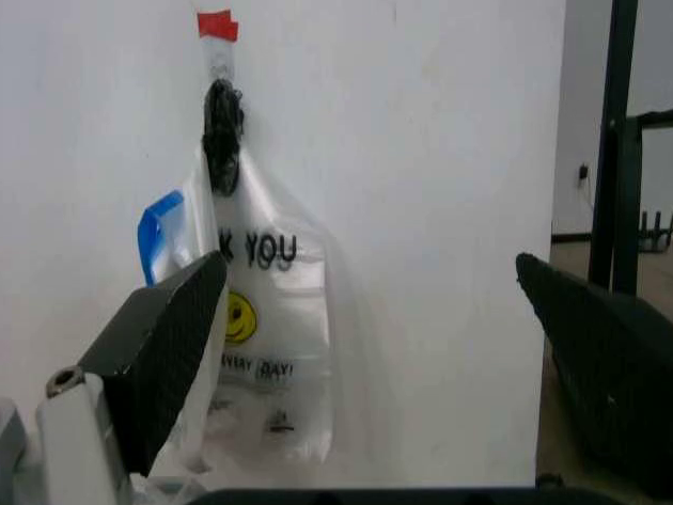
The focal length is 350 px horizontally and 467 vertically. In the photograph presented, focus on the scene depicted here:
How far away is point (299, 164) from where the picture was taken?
20.97 inches

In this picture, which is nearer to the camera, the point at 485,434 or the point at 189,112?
the point at 189,112

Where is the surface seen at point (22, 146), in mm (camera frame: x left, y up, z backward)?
(489, 124, -532)

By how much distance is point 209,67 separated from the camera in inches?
20.18

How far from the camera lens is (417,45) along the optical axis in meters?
0.51

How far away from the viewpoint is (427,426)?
591mm

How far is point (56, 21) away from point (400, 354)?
649 millimetres

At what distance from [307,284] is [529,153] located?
371 millimetres

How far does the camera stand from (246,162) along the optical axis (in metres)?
0.52

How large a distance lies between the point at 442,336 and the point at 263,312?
291 millimetres

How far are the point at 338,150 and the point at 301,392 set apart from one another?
280 mm

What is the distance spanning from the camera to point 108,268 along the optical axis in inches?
21.99

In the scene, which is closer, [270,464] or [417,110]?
[417,110]

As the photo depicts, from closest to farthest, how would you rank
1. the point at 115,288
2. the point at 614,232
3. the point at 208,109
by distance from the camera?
the point at 208,109, the point at 115,288, the point at 614,232

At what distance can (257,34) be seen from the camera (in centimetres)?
50.8

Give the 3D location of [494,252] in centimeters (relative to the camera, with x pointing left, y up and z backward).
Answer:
(-25.0, 0.0, -55.2)

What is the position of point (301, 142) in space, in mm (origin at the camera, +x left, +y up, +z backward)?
(53, 125, -528)

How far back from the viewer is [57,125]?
0.53 m

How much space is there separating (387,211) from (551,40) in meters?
0.31

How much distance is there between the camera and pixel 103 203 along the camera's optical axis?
0.54 meters

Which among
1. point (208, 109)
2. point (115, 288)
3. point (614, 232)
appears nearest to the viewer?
point (208, 109)

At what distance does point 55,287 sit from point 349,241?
49.1 centimetres

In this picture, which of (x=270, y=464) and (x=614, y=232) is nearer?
(x=270, y=464)
